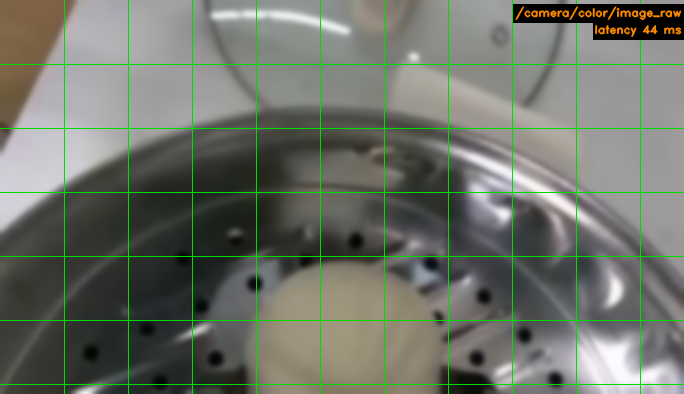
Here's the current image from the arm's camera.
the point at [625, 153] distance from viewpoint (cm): 46.0
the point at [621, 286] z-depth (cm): 21.3
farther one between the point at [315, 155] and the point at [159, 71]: point at [159, 71]
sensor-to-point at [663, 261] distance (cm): 20.3
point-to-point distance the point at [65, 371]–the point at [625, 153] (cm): 41.3
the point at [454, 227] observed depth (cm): 25.6
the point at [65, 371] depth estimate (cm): 23.5
